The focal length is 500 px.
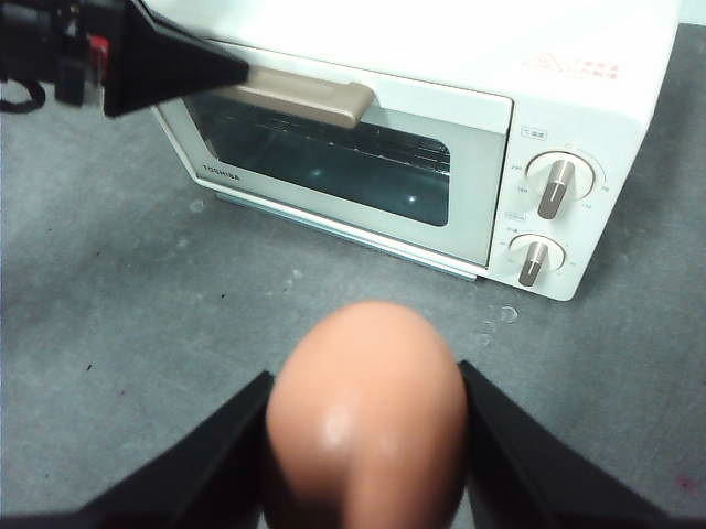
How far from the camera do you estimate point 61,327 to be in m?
0.447

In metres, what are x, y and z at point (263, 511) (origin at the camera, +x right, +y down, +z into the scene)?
(-0.020, 0.050, 0.100)

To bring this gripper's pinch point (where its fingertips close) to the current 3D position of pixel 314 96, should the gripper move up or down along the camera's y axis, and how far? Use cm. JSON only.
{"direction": "up", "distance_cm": 12.6}

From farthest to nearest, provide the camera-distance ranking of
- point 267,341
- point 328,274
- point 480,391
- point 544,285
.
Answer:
point 328,274 > point 267,341 > point 544,285 > point 480,391

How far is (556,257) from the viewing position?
0.335 meters

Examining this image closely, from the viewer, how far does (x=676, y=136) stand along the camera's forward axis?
0.496 meters

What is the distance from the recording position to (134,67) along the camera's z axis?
0.275 meters

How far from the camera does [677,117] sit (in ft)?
1.671

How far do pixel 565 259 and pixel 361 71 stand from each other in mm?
182

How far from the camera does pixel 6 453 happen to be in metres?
0.387

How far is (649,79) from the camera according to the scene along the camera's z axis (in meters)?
0.245

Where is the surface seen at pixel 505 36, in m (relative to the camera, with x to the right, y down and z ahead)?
(0.080, -0.125, 0.276)

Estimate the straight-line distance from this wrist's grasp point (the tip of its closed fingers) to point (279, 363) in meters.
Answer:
0.294

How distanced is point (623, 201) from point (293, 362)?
44.2cm

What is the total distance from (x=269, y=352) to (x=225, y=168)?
0.569ft

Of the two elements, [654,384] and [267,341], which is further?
[267,341]

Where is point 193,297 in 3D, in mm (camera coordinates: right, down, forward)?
(-152, 31, 450)

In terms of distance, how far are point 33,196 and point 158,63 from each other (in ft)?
1.202

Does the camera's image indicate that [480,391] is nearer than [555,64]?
Yes

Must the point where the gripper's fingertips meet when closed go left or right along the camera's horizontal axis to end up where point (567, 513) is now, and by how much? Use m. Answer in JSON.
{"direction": "right", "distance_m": 0.026}

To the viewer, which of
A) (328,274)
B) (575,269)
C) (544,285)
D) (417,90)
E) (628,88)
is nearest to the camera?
(628,88)

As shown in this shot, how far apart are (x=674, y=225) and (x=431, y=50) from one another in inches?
11.65

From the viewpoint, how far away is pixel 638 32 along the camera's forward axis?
267 mm

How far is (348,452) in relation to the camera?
0.287 ft

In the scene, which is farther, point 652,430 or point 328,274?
point 328,274

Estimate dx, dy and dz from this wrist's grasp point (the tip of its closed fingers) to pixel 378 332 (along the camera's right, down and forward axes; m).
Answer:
(0.002, -0.016, -0.023)

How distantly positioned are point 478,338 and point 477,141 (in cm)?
17.1
